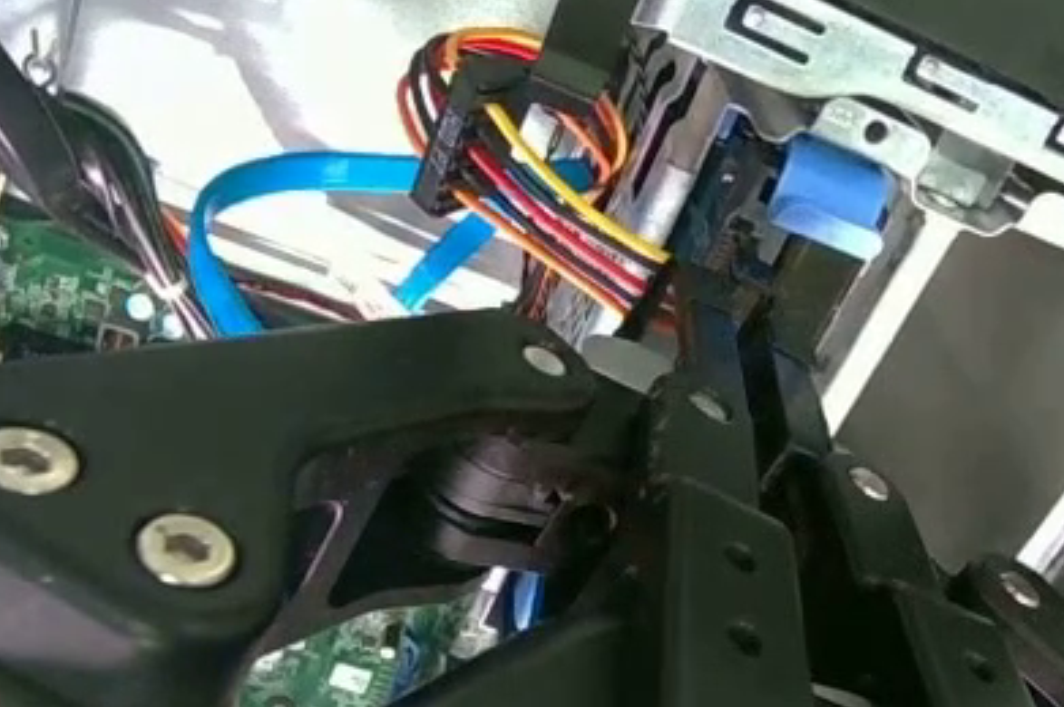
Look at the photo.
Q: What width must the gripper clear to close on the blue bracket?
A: Just about 1.6 cm.
